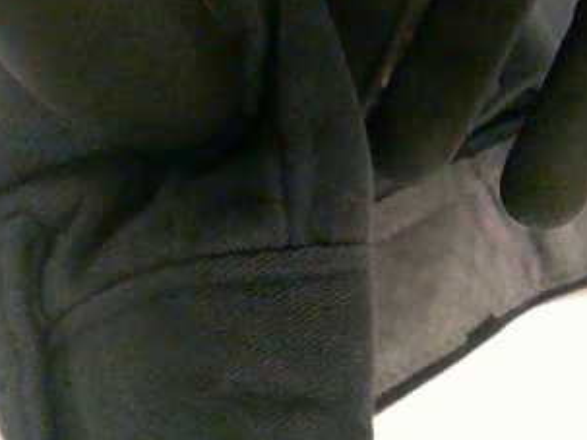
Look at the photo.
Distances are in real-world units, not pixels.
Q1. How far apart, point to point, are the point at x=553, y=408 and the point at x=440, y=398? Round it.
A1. 3 cm

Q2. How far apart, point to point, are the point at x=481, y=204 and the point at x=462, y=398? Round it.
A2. 5 cm

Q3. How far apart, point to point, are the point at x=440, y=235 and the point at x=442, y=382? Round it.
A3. 4 cm

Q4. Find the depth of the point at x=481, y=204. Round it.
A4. 20 cm

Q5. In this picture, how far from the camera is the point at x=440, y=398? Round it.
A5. 18 cm

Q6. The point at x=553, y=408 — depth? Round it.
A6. 19 cm

